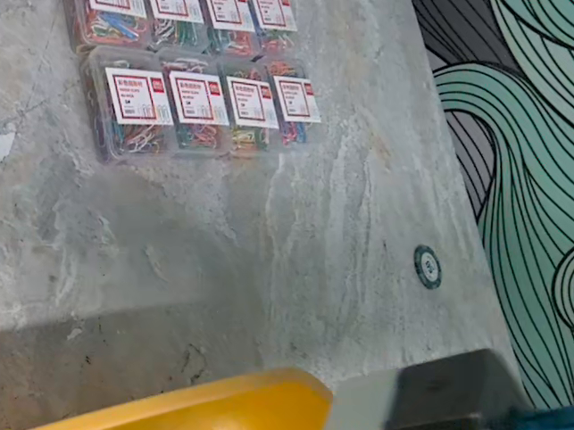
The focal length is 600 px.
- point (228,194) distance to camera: 17.7 inches
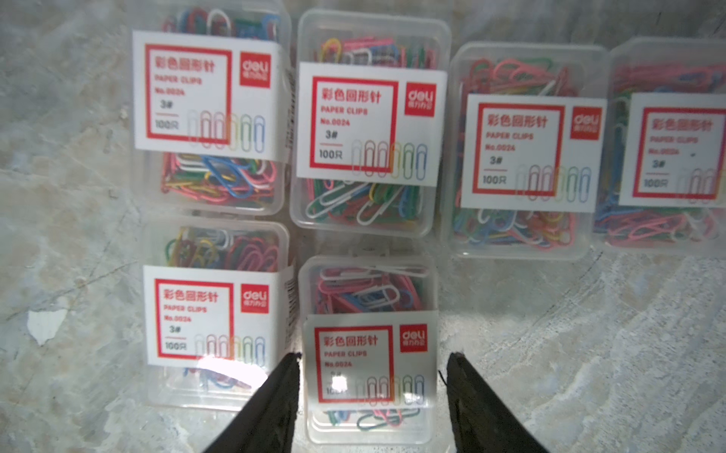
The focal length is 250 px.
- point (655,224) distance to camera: 3.7 inches
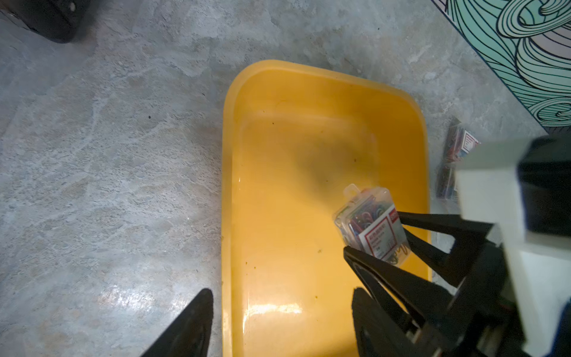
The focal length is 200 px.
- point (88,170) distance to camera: 7.1 inches
